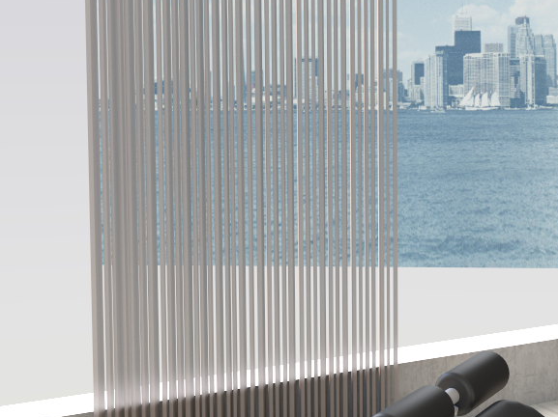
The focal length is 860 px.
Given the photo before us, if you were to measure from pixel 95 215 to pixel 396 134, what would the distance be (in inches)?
43.4

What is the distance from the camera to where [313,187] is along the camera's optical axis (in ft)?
9.79

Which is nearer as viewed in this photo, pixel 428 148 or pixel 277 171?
pixel 277 171

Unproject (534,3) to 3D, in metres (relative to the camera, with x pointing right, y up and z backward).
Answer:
(9.39, 7.55, -30.72)

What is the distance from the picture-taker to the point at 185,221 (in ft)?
9.25

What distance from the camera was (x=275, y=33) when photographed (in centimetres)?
287

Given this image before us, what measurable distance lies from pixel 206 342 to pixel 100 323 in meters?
0.37

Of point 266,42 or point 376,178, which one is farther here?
point 376,178

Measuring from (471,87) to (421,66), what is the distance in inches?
79.9

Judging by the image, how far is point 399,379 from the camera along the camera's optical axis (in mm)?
3294

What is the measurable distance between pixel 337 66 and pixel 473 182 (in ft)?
97.5

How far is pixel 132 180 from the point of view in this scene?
2.75m

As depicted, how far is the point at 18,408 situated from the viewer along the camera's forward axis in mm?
2898

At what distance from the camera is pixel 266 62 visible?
2866 millimetres

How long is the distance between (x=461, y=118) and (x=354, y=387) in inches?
1160

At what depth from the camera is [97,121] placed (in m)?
2.71

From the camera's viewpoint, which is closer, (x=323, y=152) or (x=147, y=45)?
(x=147, y=45)

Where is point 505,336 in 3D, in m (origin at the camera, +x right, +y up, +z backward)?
(0.96, -0.54, -3.63)

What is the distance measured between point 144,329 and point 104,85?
2.60ft

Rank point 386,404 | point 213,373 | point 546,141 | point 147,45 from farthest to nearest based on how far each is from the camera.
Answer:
1. point 546,141
2. point 386,404
3. point 213,373
4. point 147,45

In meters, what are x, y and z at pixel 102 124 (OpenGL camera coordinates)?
(-0.55, 0.26, -2.69)

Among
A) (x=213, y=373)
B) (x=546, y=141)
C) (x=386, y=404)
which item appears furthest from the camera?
(x=546, y=141)

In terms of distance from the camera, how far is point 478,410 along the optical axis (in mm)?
3451
